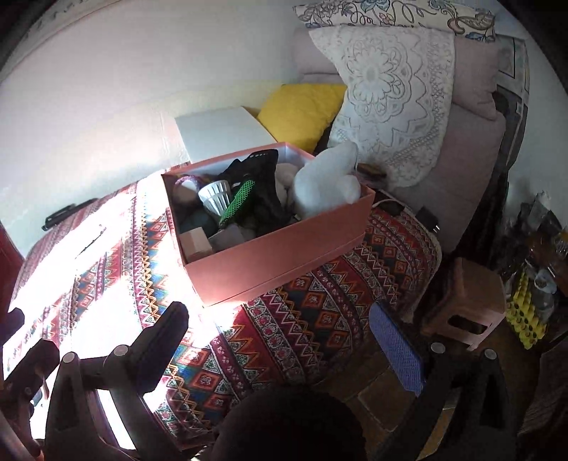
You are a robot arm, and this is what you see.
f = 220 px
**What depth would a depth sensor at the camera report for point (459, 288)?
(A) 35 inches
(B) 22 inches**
B

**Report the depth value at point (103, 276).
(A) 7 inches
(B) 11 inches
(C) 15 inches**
C

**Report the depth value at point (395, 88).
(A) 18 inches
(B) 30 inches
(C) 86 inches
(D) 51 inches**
A

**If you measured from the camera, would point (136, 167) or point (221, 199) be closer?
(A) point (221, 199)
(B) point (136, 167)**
A

